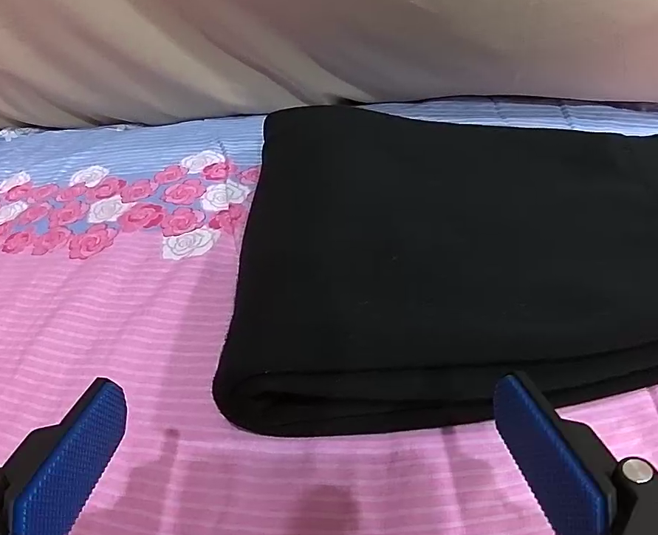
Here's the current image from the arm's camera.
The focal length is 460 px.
Prompt: Find the real distance, not the image one, between the pink flowered bedspread at [15, 356] and point [212, 511].
a. 7.3 cm
b. 2.3 cm
c. 4.1 cm
d. 13.1 cm
Response: d.

Prompt: What's the depth of the pink flowered bedspread at [15, 356] in this frame?
a. 8.5 cm
b. 82.6 cm
c. 38.8 cm
d. 18.2 cm
Response: d.

Prompt: What is the true 3D distance from point [513, 177] to the black pants at [495, 267]?
a. 16.1 cm
b. 34.9 cm
c. 7.5 cm
Response: c.

Prompt: Of point [269, 237] and point [212, 511], which one is farther from the camera?
a. point [269, 237]
b. point [212, 511]
Response: a.

Prompt: Can you tell how far the black pants at [495, 267] is from the camera?
a. 3.6 cm
b. 7.7 cm
c. 16.4 cm
d. 1.7 cm
Response: c.

Prompt: Estimate the distance from the camera to point [405, 366].
a. 6.1 cm
b. 2.8 cm
c. 13.3 cm
d. 1.3 cm
Response: c.

Prompt: Work out which of point [172, 287] and point [625, 366] is closer to the camera.
a. point [172, 287]
b. point [625, 366]
Response: b.

